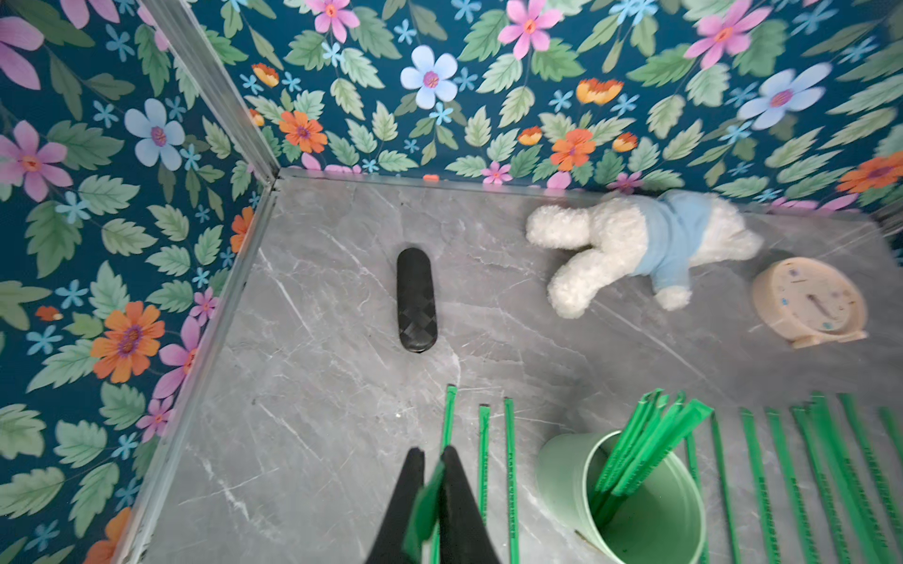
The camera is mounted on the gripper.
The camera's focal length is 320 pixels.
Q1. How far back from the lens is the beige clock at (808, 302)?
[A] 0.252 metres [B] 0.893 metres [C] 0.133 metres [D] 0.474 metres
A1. D

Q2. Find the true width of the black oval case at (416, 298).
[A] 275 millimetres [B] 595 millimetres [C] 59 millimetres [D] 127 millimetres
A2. C

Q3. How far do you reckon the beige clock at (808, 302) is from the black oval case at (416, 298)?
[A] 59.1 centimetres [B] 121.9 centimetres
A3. A

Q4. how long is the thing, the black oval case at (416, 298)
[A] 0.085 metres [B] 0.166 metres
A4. B

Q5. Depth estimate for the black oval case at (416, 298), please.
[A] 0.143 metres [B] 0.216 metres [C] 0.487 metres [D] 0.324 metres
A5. C

